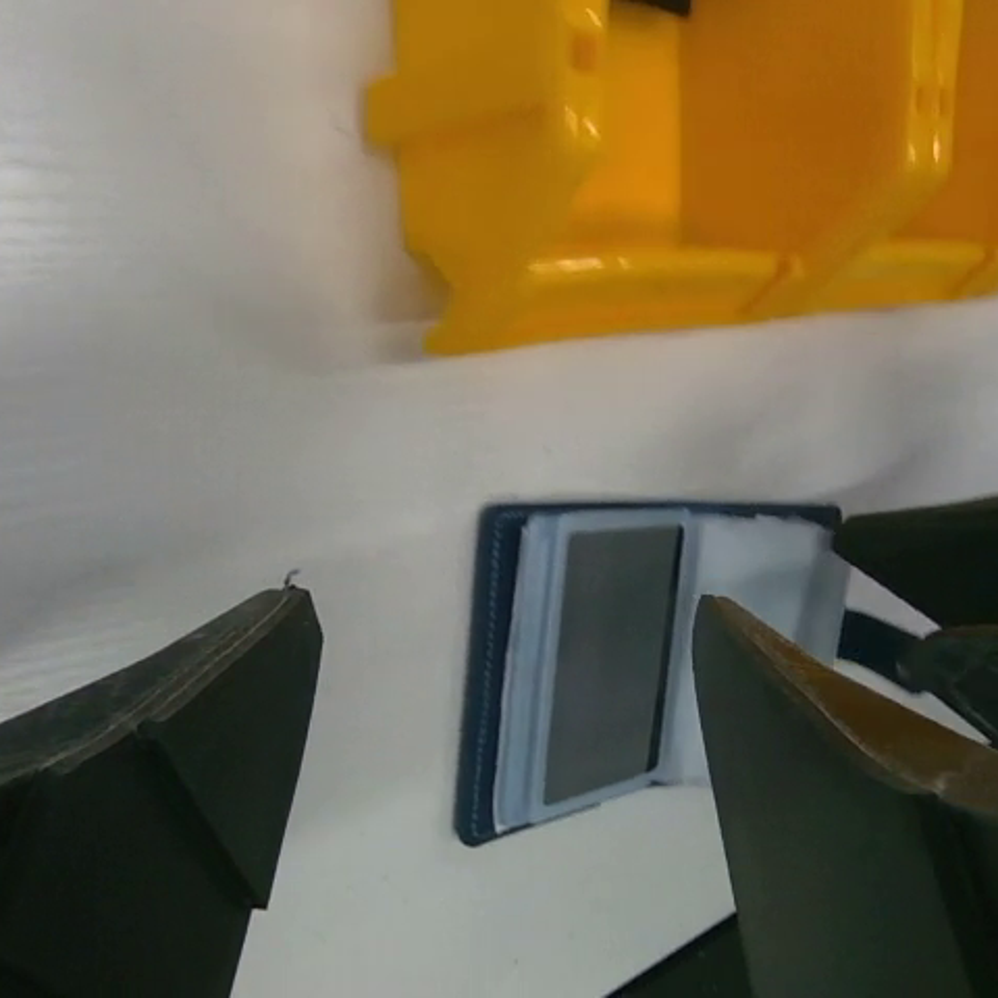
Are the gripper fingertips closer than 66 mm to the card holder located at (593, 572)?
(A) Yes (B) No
(B) No
